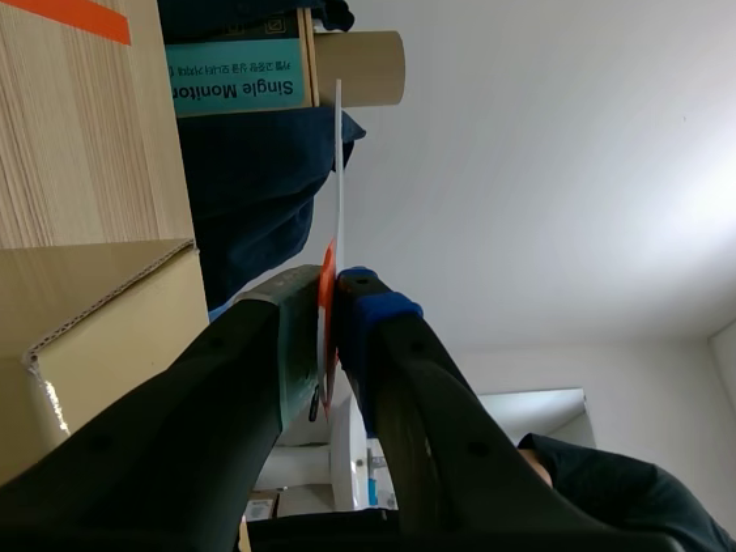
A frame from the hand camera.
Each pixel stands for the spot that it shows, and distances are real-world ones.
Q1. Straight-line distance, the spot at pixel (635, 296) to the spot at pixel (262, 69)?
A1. Close to 193.0 cm.

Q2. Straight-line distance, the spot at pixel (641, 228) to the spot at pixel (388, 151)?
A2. Close to 87.6 cm.

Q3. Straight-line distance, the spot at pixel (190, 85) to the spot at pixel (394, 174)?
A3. Close to 91.1 cm.

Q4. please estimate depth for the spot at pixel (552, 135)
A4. Around 124.1 cm.

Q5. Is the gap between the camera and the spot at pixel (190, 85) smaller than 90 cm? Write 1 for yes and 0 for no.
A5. 1

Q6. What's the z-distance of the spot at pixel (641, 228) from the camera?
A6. I'd say 158.4 cm.

